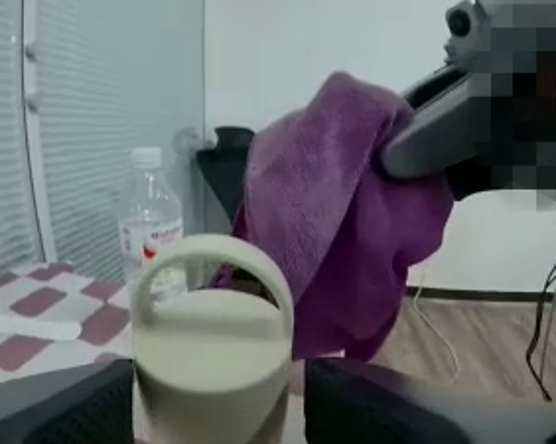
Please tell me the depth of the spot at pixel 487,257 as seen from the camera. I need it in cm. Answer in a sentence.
Along the camera's viewing axis, the spot at pixel 487,257 is 173.8 centimetres out.
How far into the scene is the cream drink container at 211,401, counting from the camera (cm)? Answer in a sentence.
In this image, the depth of the cream drink container at 211,401 is roughly 7.5 centimetres.
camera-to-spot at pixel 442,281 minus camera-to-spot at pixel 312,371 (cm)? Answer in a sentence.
Along the optical axis, the spot at pixel 442,281 lies beyond the spot at pixel 312,371 by 173.0 centimetres.
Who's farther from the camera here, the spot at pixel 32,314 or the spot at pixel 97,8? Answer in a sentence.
As for the spot at pixel 32,314 and the spot at pixel 97,8, the farther away is the spot at pixel 97,8.
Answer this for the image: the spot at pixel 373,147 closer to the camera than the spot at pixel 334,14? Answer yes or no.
yes
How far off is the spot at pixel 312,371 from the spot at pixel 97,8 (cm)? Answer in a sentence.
The spot at pixel 312,371 lies at a distance from the spot at pixel 97,8 of about 94.1 centimetres.
